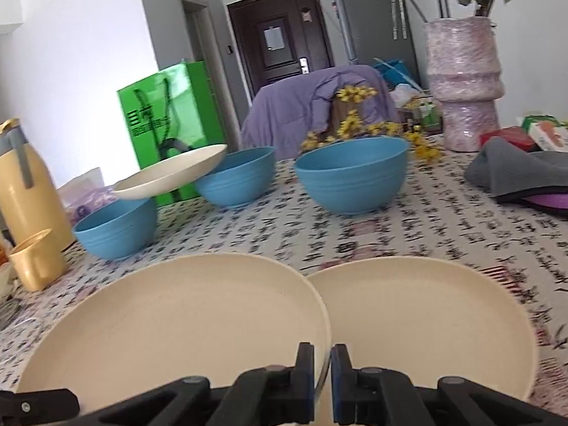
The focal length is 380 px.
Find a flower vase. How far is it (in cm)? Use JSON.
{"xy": [461, 47], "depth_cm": 50.6}
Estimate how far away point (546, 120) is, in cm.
48.6
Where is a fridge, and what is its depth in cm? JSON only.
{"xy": [366, 17], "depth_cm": 257.7}
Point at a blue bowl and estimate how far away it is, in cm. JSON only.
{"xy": [351, 177], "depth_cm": 39.9}
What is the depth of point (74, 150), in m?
2.77
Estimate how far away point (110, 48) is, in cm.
232.5
